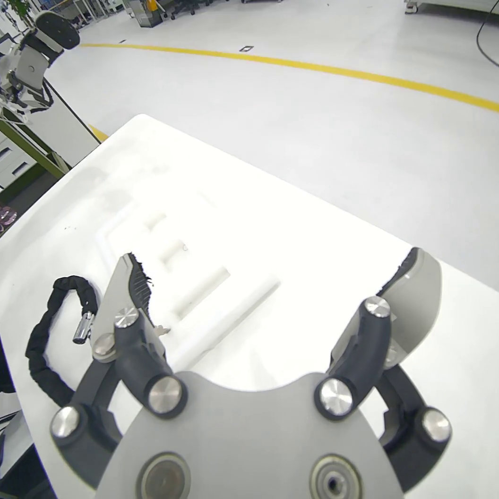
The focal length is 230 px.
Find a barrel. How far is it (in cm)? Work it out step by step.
Location: (82, 328)
Edges: (77, 343), (91, 312)
Size in pixels = sqrt((91 - 77)**2 + (343 - 312)**2) = 34 px
Actual size ~ 5.0 cm
Depth = focal length * actual size / size in pixels = 230 * 5.0 / 34 = 33.8 cm
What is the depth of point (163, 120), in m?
1.804
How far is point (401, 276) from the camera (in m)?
0.082
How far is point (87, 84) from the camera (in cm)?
270.4
